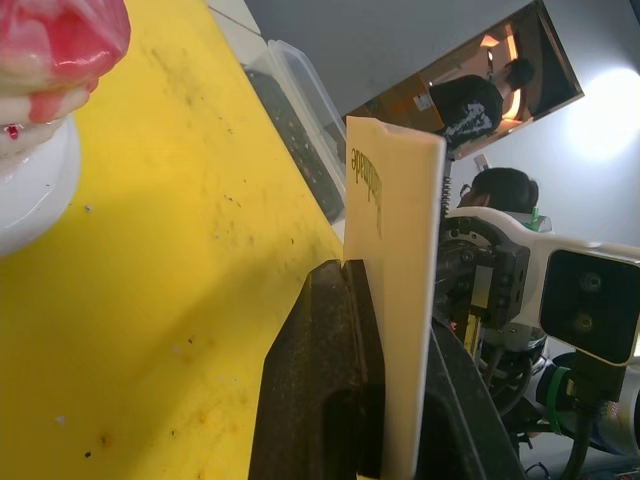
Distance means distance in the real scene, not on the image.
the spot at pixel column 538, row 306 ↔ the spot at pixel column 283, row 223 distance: 15cm
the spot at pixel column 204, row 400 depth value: 14cm
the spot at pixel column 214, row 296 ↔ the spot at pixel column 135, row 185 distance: 5cm
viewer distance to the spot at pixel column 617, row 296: 16cm
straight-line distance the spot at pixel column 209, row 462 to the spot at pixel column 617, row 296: 17cm
